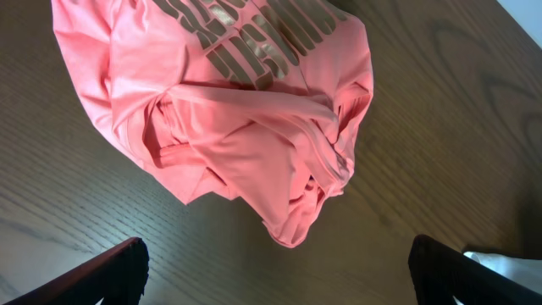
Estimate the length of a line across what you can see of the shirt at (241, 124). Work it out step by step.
Actual span ≈ 27.1 cm
Endpoints: (93, 124), (359, 124)
Span in pixels = 359 - 93 = 266 px
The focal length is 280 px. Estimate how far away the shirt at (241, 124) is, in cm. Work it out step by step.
Distance = focal length * actual span / span in pixels = 280 * 27.1 / 266 = 28.5 cm
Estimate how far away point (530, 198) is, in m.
0.408
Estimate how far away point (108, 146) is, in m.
0.263
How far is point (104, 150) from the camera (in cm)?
26.2
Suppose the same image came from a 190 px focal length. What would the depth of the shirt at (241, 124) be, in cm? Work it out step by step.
Distance = focal length * actual span / span in pixels = 190 * 27.1 / 266 = 19.4 cm
